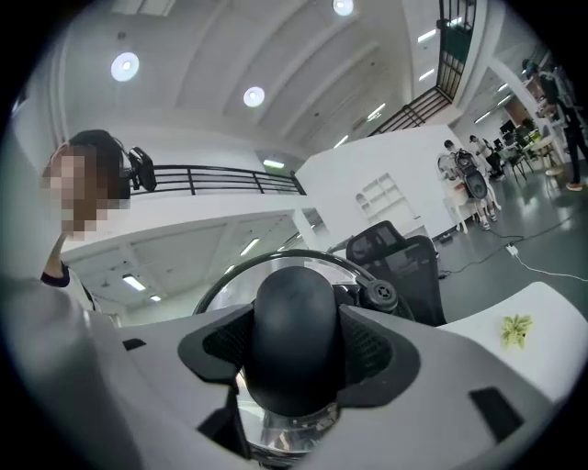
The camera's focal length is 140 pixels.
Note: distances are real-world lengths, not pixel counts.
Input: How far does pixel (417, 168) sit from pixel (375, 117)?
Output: 20.9 ft
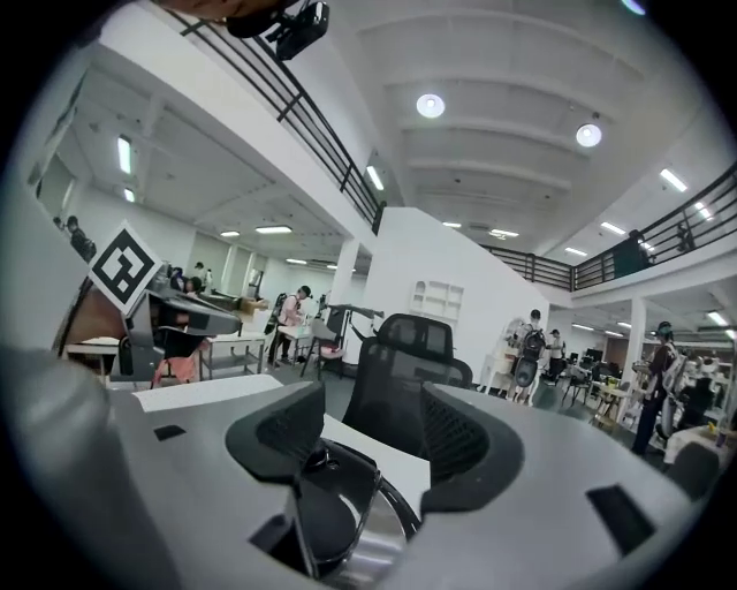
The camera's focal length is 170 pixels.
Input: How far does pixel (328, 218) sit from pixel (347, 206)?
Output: 1.5 ft
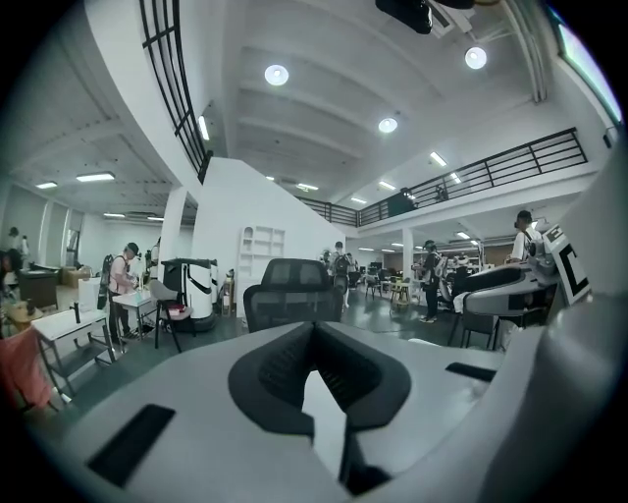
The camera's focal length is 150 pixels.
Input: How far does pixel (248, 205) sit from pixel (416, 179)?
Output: 27.6 ft
